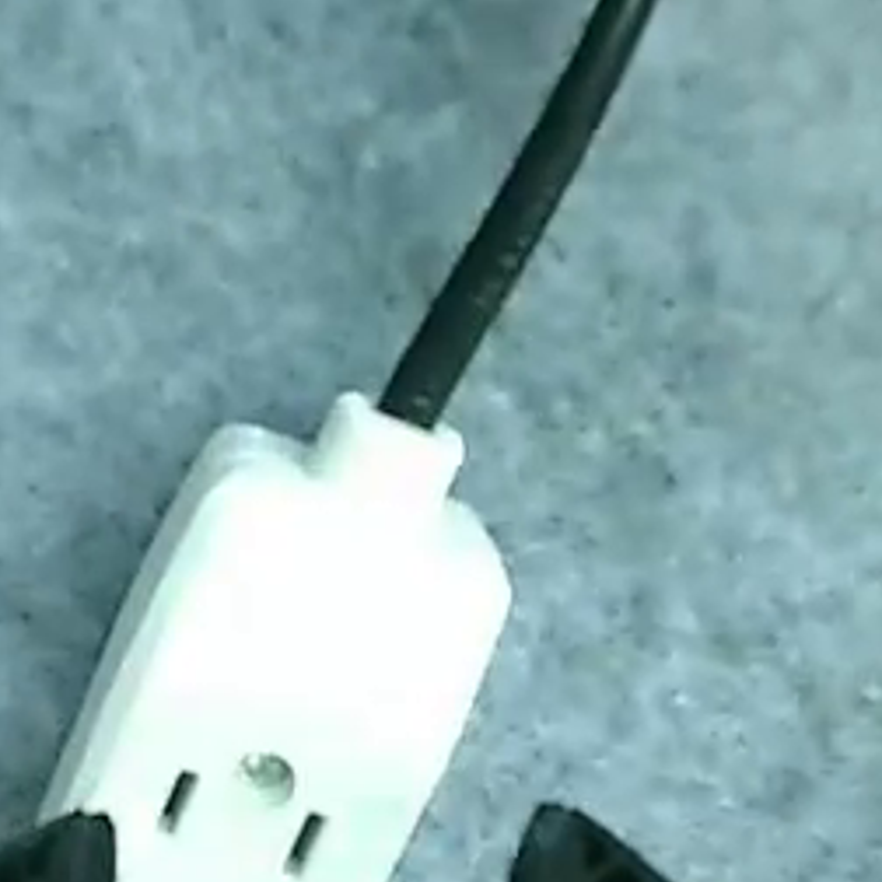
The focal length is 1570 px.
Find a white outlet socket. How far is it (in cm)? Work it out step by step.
Location: (292, 659)
Opposite edges: (114, 632), (445, 767)
Apparent size = sqrt((445 - 114)^2 + (767 - 632)^2) = 357 px
Actual size: about 3.1 cm
Distance from the camera = focal length * actual size / apparent size = 1570 * 3.1 / 357 = 13.6 cm
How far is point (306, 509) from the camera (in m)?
0.127
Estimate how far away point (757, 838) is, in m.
0.160
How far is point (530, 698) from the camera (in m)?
0.154
